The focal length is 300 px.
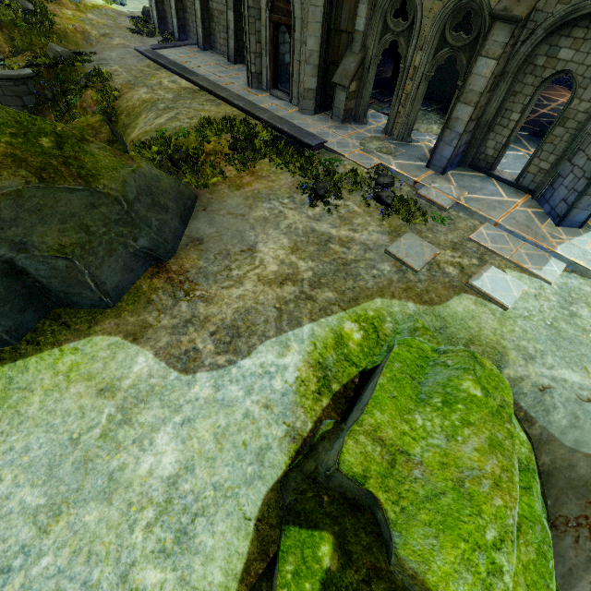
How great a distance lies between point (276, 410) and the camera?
5242mm

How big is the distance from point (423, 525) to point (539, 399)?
409 centimetres

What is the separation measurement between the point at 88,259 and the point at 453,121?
10563 millimetres

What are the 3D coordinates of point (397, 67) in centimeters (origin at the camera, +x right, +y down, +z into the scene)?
(489, -1090, 1416)

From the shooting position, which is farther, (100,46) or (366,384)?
(100,46)

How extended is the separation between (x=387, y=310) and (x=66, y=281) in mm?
6741

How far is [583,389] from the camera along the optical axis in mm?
5637

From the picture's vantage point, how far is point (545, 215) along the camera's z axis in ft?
28.6

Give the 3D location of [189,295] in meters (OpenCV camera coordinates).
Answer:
(-2.41, -0.01, 6.73)

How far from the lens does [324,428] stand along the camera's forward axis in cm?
481

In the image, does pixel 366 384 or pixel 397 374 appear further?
pixel 366 384

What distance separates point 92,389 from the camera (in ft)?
17.3

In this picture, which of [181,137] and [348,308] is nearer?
[348,308]

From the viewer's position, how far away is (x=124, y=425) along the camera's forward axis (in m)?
4.93

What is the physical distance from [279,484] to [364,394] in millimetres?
1950

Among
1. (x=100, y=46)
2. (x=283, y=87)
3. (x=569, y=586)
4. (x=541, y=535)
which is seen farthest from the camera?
(x=100, y=46)

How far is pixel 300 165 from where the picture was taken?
1012 cm

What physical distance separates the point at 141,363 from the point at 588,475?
8.31 m

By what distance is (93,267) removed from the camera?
5953 mm

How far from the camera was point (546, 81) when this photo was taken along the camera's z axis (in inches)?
314

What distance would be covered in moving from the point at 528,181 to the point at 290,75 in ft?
33.7

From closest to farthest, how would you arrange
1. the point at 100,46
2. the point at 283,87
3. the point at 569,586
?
the point at 569,586, the point at 283,87, the point at 100,46

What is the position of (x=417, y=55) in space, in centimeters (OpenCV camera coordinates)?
(399, -782, 964)
